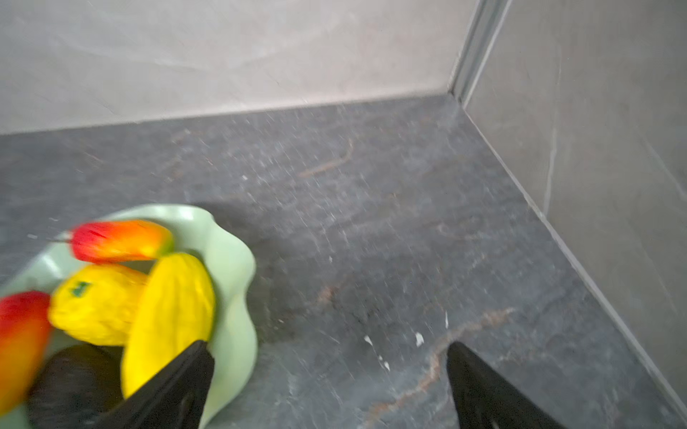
* **the surface at (616, 339) z-depth (cm):** 22.0
* **viewer distance to the surface at (96, 47) (cm):** 36.8
* **greater camera distance (the surface at (94, 51), the surface at (278, 213)):** surface at (94, 51)
* **estimated depth of the surface at (528, 269) (cm):** 25.8
* **range to the surface at (555, 40) (cm):** 29.3
* **depth of the surface at (342, 407) (cm):** 19.7
